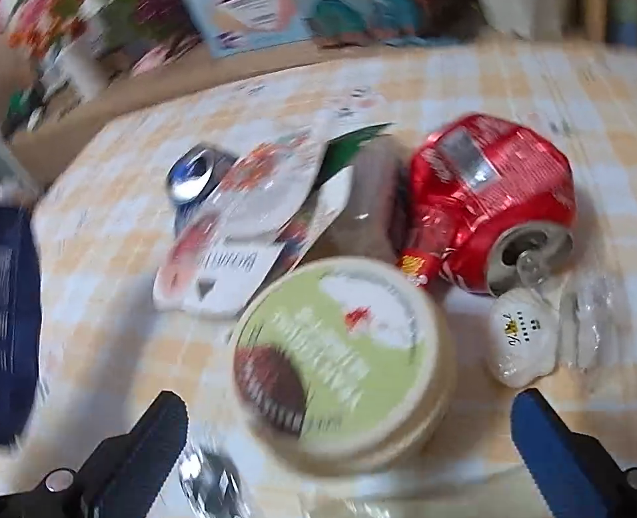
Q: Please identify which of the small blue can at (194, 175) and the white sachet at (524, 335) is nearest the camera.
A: the white sachet
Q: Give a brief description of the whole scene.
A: A gripper's two dark jaws reach toward a cluster of litter on a checked tablecloth. A round tub with a green and white lid sits in front of a red can, a blue can and assorted plastic and printed packaging. Flowers and other items are blurred in the background.
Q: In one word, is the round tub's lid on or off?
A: On
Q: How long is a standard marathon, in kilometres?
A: About 42 kilometres
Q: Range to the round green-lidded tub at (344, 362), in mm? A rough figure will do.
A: 133 mm
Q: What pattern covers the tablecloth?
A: Orange and white checks
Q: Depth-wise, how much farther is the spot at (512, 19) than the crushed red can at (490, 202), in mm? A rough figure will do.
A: 263 mm
